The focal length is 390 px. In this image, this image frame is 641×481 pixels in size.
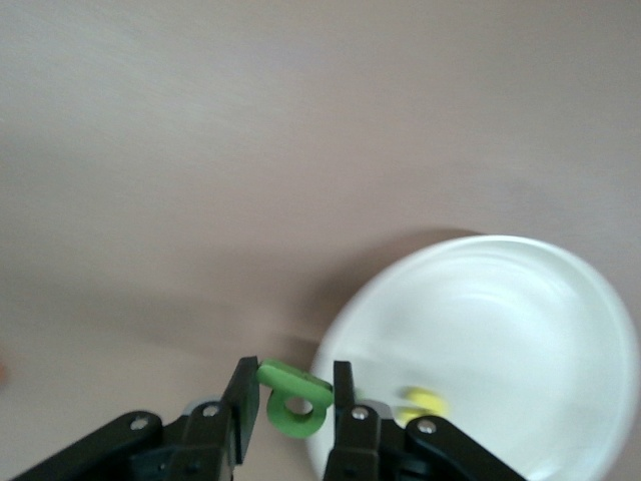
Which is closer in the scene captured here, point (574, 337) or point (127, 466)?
point (127, 466)

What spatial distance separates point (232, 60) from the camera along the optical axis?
20.6 centimetres

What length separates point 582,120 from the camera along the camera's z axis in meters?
0.232

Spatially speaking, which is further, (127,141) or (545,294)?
(545,294)

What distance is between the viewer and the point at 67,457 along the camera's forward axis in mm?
97

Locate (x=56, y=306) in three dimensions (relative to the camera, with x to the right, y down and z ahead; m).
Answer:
(-0.148, 0.036, 0.213)

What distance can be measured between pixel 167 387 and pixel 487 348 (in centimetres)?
19.5

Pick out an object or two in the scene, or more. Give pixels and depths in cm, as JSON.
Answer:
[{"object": "green b-shaped letter", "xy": [293, 399], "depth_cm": 15.8}, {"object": "yellow letter", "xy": [422, 401], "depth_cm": 23.6}]

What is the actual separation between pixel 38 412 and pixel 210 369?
0.329 feet

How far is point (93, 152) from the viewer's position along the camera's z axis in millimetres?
205

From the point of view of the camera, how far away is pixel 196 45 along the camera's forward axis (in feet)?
0.665

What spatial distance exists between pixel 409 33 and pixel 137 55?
0.480 ft

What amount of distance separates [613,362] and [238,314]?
229 mm

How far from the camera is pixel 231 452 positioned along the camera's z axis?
0.117 metres

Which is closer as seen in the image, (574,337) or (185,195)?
(185,195)

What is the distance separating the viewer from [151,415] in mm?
115

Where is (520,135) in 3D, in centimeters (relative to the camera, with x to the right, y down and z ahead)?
(11.7, -6.3, 22.9)

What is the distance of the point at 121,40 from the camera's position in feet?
0.651
